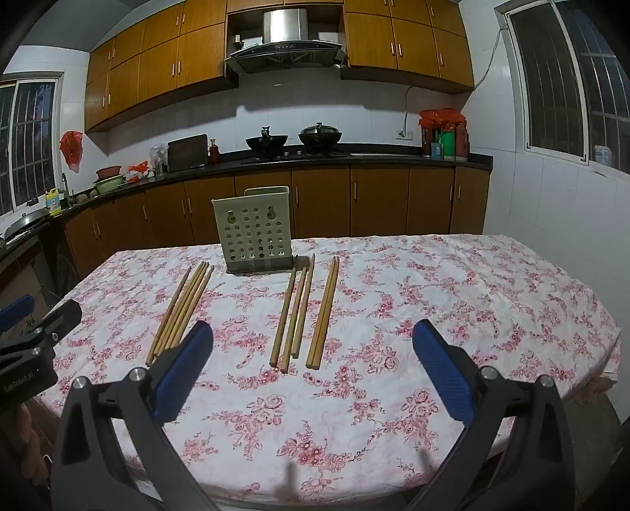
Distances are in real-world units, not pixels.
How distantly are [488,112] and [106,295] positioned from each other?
240.2cm

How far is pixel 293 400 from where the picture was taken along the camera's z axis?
0.676 feet

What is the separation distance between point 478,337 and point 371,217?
56.71 inches

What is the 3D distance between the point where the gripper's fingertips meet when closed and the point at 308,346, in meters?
0.16

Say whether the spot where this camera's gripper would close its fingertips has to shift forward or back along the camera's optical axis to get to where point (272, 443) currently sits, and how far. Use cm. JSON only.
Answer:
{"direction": "forward", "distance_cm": 3.3}

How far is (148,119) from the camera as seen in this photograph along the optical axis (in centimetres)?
169.5

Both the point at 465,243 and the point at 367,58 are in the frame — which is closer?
the point at 465,243

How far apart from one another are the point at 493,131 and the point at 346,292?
1.96m

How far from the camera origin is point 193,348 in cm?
9.1

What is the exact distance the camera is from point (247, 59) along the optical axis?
4.254 ft

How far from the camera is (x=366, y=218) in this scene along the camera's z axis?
1.63 m

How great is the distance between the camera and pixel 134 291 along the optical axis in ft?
1.24

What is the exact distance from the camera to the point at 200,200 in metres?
1.53

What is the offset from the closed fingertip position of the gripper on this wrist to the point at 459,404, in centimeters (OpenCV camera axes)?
(5.1, 1.6, -6.7)

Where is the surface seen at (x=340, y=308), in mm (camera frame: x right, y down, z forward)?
(38, 74, 338)

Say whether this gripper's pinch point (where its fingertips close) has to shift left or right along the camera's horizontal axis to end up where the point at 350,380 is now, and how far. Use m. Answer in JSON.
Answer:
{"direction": "right", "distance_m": 0.037}

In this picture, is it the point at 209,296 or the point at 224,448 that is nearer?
the point at 224,448

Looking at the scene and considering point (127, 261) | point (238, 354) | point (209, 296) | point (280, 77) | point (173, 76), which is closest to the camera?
point (238, 354)

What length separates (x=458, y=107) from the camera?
5.451ft

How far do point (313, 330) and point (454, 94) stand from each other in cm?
253.4

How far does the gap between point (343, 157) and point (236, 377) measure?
1.53 meters

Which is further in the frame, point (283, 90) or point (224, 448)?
point (283, 90)

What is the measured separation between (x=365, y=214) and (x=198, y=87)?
5.541ft

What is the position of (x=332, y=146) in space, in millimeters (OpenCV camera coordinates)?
(136, -810, 1649)

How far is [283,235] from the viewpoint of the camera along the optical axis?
16.71 inches

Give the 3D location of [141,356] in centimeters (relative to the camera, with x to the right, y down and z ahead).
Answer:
(-22.6, 13.2, 23.9)

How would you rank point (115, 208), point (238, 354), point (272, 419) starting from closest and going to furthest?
1. point (272, 419)
2. point (238, 354)
3. point (115, 208)
